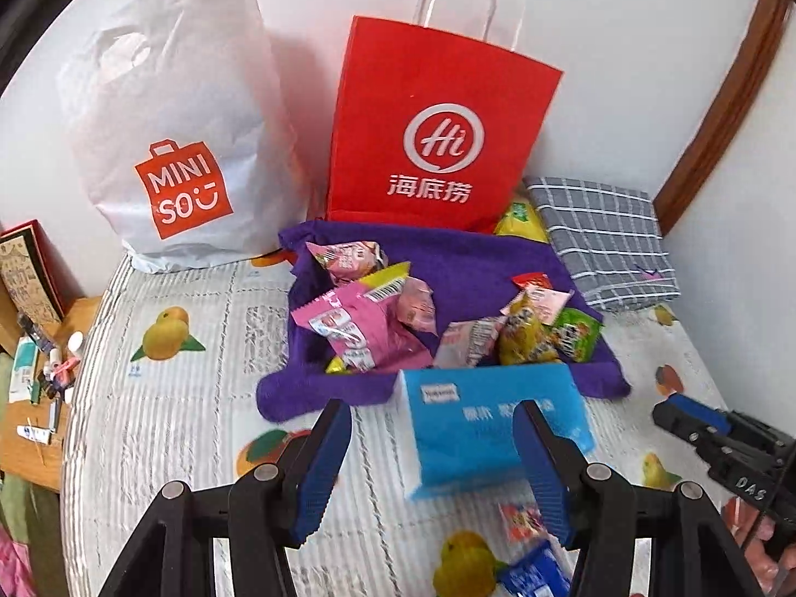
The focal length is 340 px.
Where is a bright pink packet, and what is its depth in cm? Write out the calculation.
Location: (356, 319)
Edges: (344, 286), (373, 370)
Size in pixels = √((373 - 344)² + (370 - 286)²) = 89 px
Real size ≈ 7.0 cm
Distance from the camera = focal length × real size / size in pixels = 340 × 7.0 / 89 = 26.7 cm
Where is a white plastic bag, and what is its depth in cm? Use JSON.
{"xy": [183, 136], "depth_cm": 19.4}
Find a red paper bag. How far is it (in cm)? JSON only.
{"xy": [439, 116], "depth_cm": 29.5}
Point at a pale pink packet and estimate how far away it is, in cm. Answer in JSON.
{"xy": [414, 311], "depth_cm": 32.3}
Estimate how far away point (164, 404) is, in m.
0.218
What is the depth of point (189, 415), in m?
0.222
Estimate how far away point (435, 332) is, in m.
0.339
